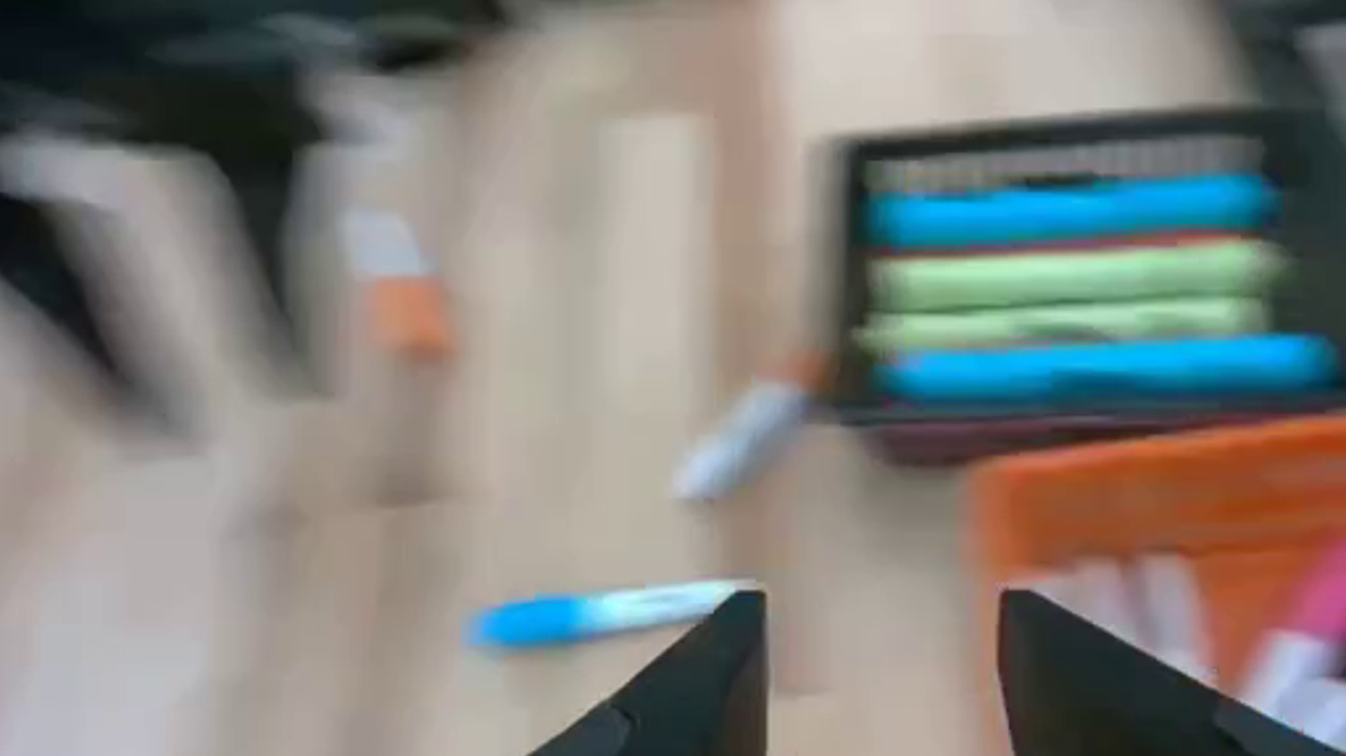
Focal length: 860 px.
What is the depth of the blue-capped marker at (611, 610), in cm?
27.0
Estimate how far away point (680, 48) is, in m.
0.403
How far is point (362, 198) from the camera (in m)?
0.388
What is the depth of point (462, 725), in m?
0.264
